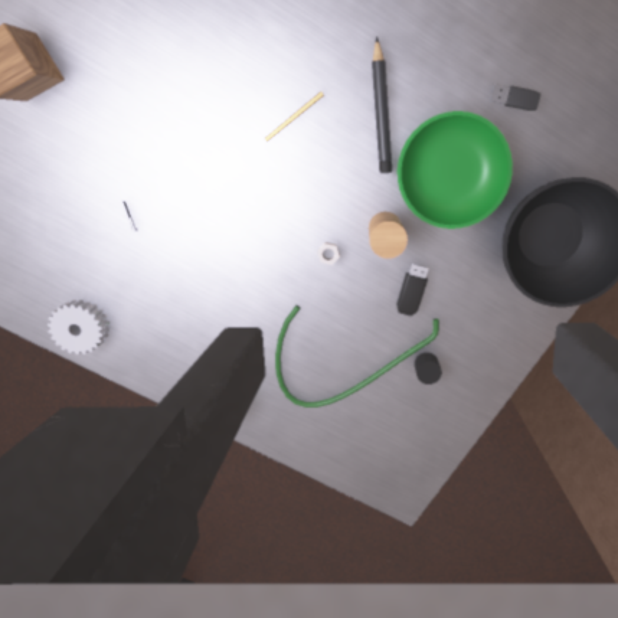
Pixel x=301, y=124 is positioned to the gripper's left.
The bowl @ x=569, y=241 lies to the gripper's right.
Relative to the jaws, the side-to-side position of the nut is 0.047m left.
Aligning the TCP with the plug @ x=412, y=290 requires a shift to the right.
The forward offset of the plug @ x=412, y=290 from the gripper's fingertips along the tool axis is 0.249m.
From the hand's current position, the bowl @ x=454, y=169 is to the right.
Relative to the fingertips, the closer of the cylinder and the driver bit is the cylinder.
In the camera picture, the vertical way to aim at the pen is up.
